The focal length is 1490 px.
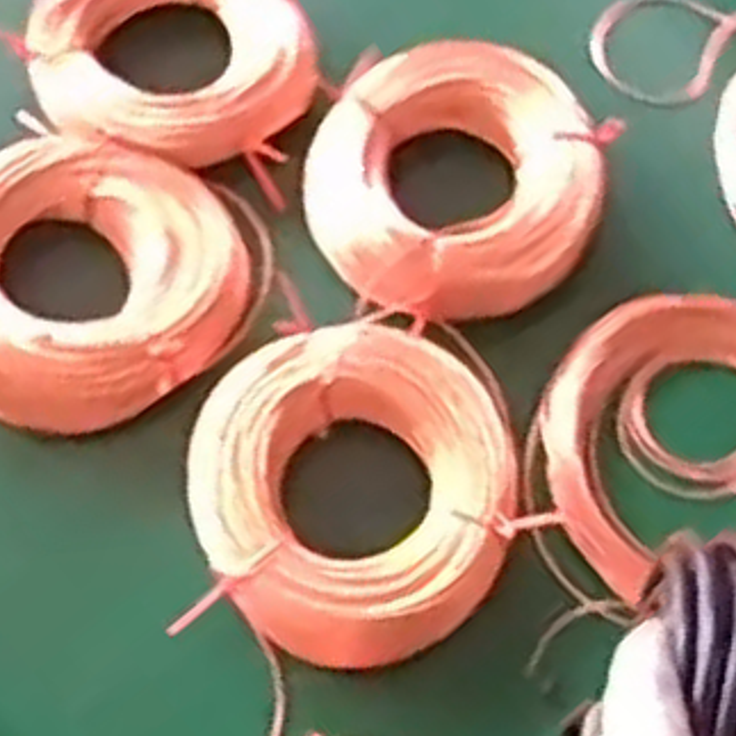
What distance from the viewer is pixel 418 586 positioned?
5.190 feet

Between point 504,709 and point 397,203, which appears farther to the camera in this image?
point 397,203

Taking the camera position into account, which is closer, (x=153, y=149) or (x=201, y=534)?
(x=201, y=534)

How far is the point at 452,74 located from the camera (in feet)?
5.870

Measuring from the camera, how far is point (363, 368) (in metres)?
1.659

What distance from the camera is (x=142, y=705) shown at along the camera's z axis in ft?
5.241

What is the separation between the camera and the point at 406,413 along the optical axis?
1.655 metres

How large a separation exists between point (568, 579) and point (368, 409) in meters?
0.292

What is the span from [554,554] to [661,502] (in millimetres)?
130

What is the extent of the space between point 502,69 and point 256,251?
14.64 inches

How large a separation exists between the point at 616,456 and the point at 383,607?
12.02 inches

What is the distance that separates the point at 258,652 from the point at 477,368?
1.359 ft

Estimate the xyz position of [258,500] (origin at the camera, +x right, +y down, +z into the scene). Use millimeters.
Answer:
(-118, 143, 1628)

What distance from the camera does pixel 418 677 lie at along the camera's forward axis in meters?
1.591

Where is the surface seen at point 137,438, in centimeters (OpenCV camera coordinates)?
(-25.8, 8.0, 170.2)

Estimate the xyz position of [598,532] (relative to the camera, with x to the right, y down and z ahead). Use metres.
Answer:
(0.252, 0.180, 1.621)

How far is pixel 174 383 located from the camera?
1.692m

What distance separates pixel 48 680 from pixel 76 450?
0.846 feet

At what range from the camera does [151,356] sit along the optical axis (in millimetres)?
1680

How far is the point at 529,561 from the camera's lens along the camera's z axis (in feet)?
5.259

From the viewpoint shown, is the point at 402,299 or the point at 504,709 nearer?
the point at 504,709
